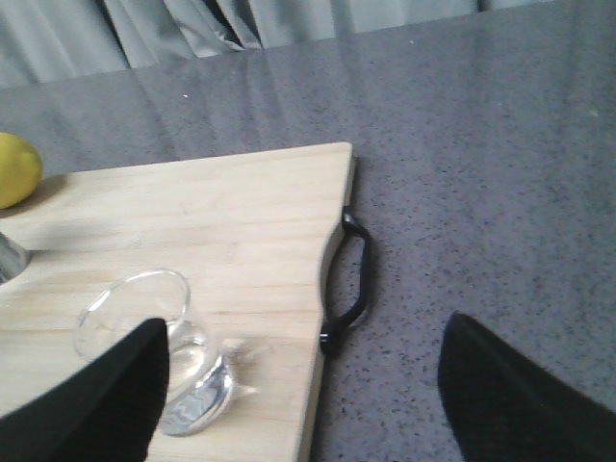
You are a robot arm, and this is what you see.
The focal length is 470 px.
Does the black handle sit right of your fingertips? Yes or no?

Yes

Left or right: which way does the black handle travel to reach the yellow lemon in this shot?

left

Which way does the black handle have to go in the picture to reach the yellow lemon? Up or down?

up

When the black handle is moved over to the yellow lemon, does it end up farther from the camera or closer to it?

farther

